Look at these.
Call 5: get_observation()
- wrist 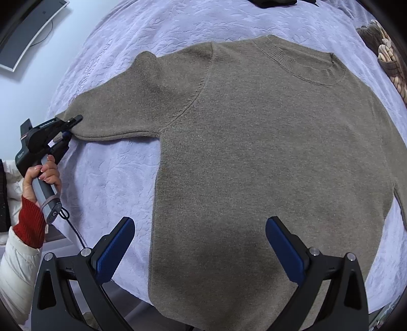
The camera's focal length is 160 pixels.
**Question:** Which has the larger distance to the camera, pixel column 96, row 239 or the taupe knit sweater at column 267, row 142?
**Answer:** Pixel column 96, row 239

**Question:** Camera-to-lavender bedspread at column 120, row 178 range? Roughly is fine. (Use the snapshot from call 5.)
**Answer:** 0.23 m

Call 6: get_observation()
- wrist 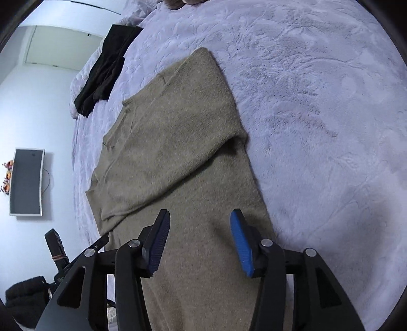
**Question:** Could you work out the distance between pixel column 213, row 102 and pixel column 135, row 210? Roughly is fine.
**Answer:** 0.19 m

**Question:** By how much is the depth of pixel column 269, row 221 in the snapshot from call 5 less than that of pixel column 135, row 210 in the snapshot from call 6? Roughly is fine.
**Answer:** 0.12 m

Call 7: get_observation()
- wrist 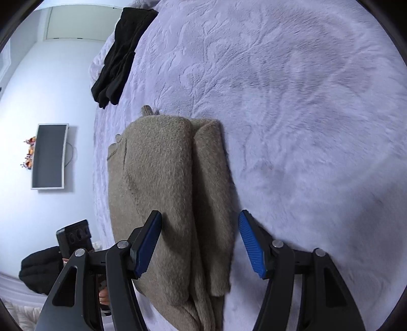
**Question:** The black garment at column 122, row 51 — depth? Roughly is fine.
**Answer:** 0.37 m

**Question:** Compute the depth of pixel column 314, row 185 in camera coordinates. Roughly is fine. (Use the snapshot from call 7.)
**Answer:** 0.06 m

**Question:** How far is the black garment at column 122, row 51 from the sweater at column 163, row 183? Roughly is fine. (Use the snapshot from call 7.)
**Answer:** 0.56 m

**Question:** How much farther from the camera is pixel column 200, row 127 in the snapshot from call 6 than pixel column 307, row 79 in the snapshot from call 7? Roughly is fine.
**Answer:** 0.10 m

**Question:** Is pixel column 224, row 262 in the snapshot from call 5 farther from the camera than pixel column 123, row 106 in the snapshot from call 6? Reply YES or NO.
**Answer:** NO

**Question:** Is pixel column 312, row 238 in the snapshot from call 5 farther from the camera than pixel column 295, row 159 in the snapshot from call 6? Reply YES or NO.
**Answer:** YES

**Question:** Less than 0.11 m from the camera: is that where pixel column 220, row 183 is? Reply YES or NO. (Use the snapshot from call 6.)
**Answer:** NO

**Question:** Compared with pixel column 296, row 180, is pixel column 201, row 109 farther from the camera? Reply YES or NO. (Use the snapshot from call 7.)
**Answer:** YES

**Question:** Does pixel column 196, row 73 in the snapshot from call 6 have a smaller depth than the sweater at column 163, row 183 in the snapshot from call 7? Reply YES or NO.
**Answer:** NO

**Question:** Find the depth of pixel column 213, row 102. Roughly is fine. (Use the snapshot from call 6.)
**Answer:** 0.14 m

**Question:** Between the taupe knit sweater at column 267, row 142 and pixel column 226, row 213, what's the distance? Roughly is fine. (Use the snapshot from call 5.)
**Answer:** 0.10 m

